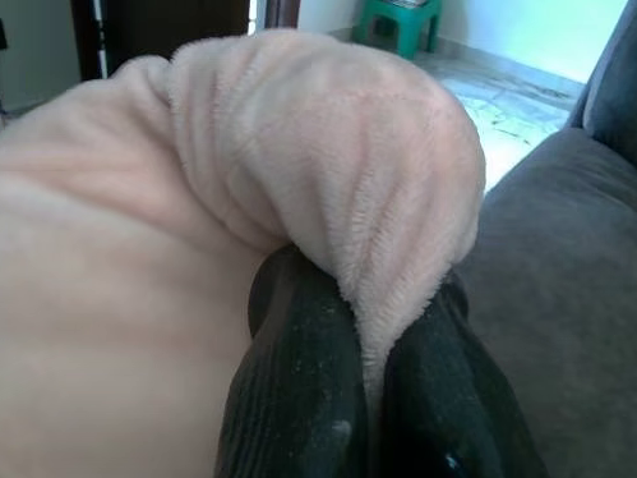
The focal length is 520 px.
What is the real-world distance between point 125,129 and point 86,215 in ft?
0.07

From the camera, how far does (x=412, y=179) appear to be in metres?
0.07

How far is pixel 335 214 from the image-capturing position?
6.8cm

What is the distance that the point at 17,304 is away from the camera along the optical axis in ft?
0.34

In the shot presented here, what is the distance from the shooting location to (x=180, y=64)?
4.39 inches

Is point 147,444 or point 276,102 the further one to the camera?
point 147,444

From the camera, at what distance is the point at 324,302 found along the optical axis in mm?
65

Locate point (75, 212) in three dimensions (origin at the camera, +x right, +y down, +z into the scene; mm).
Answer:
(-53, -6, 112)

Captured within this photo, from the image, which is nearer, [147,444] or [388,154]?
[388,154]

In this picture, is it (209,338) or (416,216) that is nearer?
(416,216)

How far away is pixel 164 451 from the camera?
99mm

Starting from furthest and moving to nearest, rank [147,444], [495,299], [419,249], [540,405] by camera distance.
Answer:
[495,299] → [540,405] → [147,444] → [419,249]

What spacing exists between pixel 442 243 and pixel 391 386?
0.065 feet

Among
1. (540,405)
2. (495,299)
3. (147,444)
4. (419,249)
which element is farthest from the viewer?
(495,299)

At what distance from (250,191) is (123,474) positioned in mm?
61

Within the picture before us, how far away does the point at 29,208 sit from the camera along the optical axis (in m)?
0.11

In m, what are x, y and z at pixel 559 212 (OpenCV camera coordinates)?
(0.254, -0.028, 0.545)

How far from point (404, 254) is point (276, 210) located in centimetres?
2.2

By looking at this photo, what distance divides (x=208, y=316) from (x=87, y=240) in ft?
0.10

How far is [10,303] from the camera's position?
10.5 cm

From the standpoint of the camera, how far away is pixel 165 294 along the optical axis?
10.7cm

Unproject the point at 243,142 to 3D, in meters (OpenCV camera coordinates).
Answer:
(-0.012, -0.015, 0.081)
